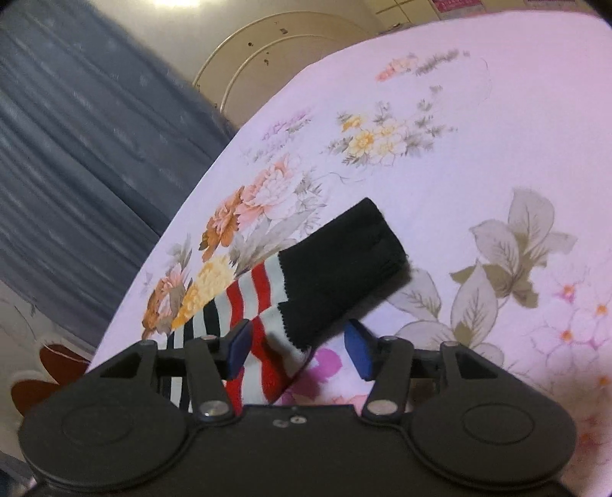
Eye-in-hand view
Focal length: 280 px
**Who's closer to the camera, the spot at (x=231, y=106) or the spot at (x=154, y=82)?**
spot at (x=154, y=82)

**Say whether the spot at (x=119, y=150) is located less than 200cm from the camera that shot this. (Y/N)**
Y

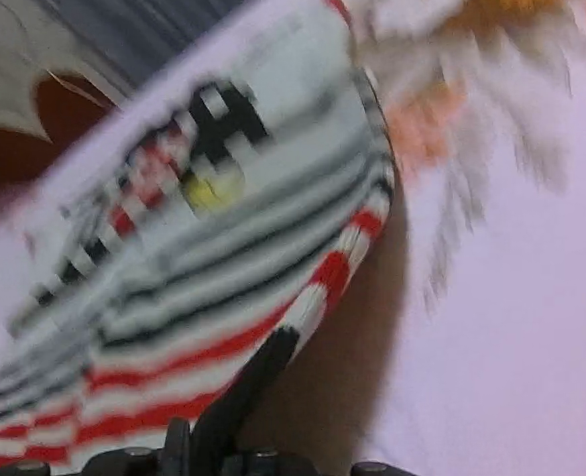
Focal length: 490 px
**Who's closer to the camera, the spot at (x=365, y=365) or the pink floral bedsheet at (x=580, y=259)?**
pink floral bedsheet at (x=580, y=259)

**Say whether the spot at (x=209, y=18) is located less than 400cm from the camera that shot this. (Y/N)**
Y

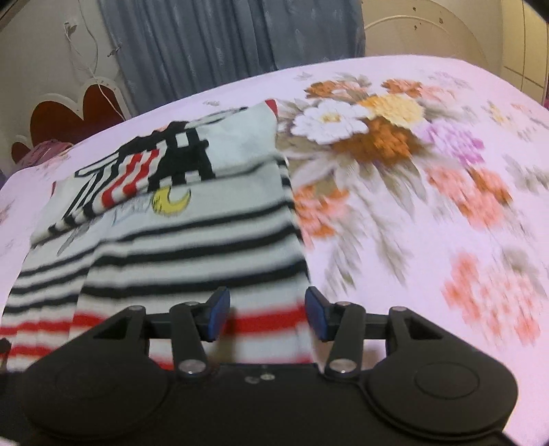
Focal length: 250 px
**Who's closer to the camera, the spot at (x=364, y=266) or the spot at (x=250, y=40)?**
spot at (x=364, y=266)

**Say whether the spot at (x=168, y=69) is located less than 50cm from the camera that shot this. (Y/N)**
N

